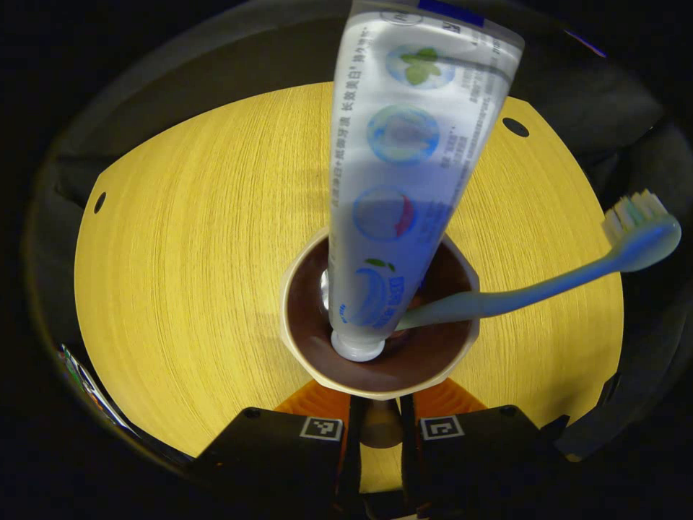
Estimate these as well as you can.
### Please report the distance between the lens and the spot at (x=579, y=315). (Unit: inches)
7

### camera to the spot at (x=560, y=185) distance pls
(Unit: inches)
9

### camera to the spot at (x=245, y=181) distance pls
(Unit: inches)
9

### depth check: the spot at (x=301, y=417) beyond the spot at (x=219, y=237)?
No.

### how far the spot at (x=560, y=185) from the spot at (x=219, y=237)
(Unit: inches)
19

### Estimate the distance between the camera and the spot at (x=510, y=172). (Unit: inches)
9

